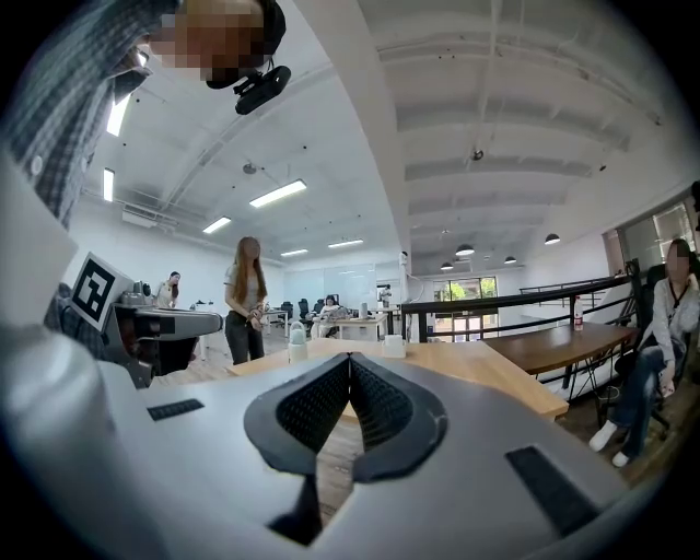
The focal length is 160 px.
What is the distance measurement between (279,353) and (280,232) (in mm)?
5973

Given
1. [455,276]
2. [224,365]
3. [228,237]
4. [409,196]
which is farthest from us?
[455,276]

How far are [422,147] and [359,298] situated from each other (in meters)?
4.871

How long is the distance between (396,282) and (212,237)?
6723 millimetres

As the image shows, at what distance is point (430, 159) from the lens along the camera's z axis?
2.722 m

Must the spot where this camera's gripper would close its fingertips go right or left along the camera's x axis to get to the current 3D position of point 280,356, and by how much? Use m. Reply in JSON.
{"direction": "left", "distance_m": 0.383}

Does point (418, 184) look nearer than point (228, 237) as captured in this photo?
Yes

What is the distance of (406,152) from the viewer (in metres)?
2.616

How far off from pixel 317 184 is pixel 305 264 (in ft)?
12.412

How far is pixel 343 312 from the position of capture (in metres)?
2.494

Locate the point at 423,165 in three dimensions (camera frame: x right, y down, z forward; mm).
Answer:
(1556, -2335, 2926)

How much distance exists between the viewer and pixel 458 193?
364.4 centimetres

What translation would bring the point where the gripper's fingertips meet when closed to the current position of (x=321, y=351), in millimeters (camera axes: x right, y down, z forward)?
(-169, 406, 840)

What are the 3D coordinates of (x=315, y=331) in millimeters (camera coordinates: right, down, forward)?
(-535, 865, 2465)

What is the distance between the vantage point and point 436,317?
7586 mm

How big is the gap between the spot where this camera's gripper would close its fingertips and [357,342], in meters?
1.130

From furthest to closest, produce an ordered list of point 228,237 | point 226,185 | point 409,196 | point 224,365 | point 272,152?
1. point 228,237
2. point 409,196
3. point 226,185
4. point 272,152
5. point 224,365

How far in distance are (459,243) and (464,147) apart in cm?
464.4

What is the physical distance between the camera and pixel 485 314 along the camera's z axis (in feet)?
21.631

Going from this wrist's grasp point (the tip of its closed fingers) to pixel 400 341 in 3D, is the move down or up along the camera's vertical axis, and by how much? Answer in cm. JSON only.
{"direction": "down", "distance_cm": 30.1}

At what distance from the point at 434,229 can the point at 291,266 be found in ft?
19.481

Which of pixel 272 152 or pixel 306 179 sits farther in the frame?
pixel 306 179

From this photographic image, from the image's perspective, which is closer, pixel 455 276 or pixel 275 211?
pixel 275 211

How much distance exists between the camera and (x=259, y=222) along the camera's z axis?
5.035m

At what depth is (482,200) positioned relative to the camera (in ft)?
12.349

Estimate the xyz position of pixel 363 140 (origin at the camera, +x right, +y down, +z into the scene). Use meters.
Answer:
(0.237, -2.351, 2.375)

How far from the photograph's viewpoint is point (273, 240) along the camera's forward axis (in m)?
6.558
